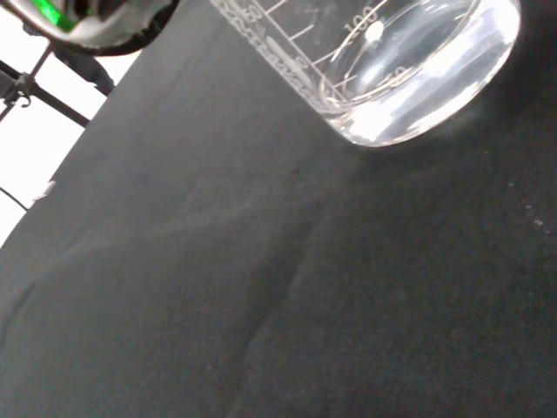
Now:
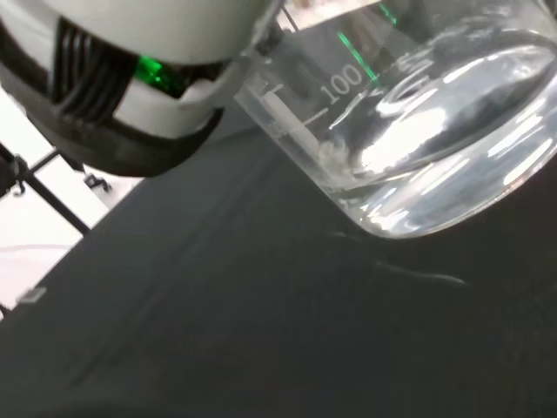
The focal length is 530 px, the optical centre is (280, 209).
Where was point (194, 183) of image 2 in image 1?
[179, 42]
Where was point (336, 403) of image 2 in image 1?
[291, 173]
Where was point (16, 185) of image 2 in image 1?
[23, 98]
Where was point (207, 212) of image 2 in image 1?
[188, 60]
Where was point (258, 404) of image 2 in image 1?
[217, 203]
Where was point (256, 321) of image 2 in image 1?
[222, 133]
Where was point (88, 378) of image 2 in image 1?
[79, 238]
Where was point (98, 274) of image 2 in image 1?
[96, 152]
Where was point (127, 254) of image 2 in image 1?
[119, 126]
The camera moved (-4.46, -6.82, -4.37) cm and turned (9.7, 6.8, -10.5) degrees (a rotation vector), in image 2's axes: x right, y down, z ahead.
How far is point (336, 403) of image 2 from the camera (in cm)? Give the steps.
Match in image 1: (291, 173)
Lens distortion: small
With the camera's turn undone = (291, 173) rotated by (-9.7, -6.8, 10.5) degrees = (226, 259)
Shift in y = 259 - 403 = -144 px
Pixels from centre = 259 - 209 = 50 px
Depth = (focal length * move down - pixels from centre * move ahead) / shift = (530 * (-6.82) - 50 * (-4.37)) / (-144) = (-3614.6 - (-218.5)) / (-144) = -3396.1 / (-144) = 23.6 cm
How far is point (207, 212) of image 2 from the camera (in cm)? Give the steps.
Match in image 1: (188, 60)
Lens distortion: small
With the camera's turn undone = (188, 60) rotated by (-9.7, -6.8, 10.5) degrees = (147, 131)
Shift in y = 131 - 212 = -81 px
Pixels from centre = 131 - 209 = -78 px
Depth = (focal length * move down - pixels from centre * move ahead) / shift = (530 * (-6.82) - (-78) * (-4.37)) / (-81) = (-3614.6 - 340.86) / (-81) = -3955.46 / (-81) = 48.8 cm
